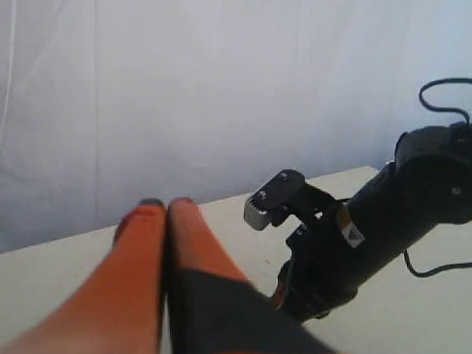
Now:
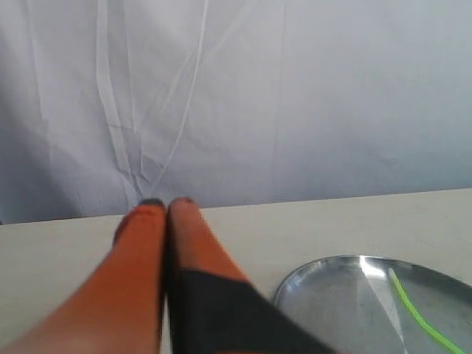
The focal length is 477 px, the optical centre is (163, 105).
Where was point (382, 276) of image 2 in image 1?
hidden
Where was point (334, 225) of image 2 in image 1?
hidden
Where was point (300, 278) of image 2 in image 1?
hidden
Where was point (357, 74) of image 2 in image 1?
[168, 94]
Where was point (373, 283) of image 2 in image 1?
hidden
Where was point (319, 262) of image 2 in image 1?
hidden
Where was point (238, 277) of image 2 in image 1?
on the gripper
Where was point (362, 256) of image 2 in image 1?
hidden
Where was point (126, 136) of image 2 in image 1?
out of view
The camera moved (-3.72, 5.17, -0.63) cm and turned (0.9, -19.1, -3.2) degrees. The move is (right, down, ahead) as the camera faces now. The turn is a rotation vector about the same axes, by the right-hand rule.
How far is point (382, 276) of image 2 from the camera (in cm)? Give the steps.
Match in image 1: hidden, so can't triangulate
Estimated depth ~ 53.2 cm
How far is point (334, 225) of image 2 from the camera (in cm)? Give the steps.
Match in image 1: hidden, so can't triangulate
Estimated depth ~ 63.5 cm
